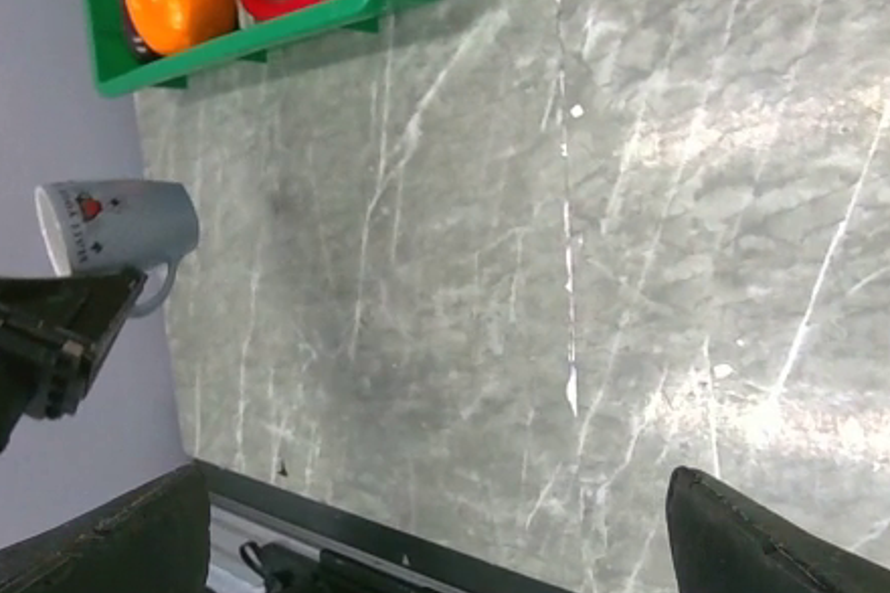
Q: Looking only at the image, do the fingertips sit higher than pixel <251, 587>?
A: yes
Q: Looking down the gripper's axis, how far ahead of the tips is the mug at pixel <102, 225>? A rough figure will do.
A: 316 mm
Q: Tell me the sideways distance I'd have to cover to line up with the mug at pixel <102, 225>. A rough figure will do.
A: 227 mm left
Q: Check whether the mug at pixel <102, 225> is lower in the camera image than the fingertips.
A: no
